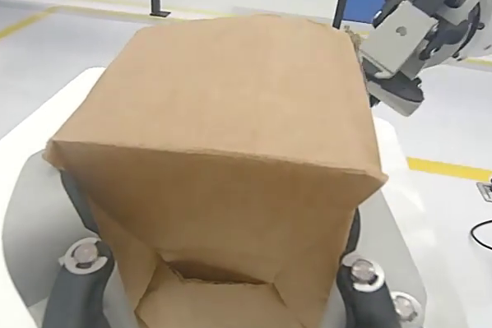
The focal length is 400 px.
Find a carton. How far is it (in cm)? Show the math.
Pixel: (226, 129)
Edges: (45, 160), (369, 195)
Apparent size = √((369 - 45)² + (195 - 160)²) = 326 px
Physical size ≈ 7.8 cm
Depth = focal length · physical size / apparent size = 400 · 7.8 / 326 = 9.6 cm
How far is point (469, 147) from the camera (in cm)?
187.5
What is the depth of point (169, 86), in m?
0.107
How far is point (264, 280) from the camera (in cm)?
11.1
